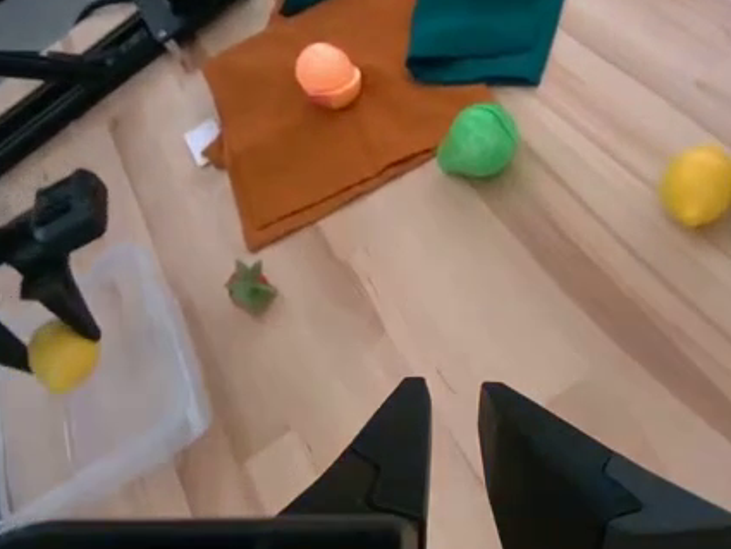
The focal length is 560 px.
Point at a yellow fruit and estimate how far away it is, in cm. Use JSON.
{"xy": [700, 181], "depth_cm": 32.4}
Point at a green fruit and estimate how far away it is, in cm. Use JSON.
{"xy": [475, 152], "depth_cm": 39.1}
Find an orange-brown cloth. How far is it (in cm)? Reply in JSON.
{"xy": [308, 155], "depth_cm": 48.6}
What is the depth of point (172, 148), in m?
0.56
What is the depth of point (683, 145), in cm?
37.9
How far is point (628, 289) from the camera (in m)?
0.35
